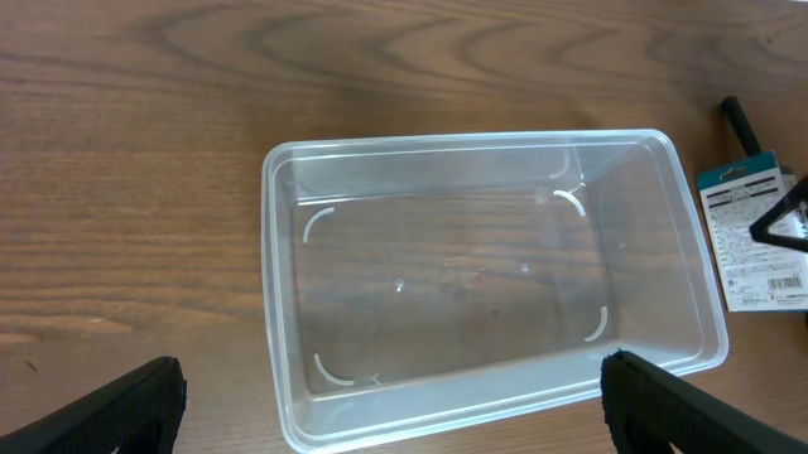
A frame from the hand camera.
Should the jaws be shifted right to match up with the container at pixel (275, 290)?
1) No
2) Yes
1
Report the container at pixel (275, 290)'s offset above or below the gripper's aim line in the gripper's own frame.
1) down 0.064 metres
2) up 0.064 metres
1
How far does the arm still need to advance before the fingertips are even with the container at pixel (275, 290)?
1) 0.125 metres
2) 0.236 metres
1
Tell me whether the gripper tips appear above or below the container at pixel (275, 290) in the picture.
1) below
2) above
1
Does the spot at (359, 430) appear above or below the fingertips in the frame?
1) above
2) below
2
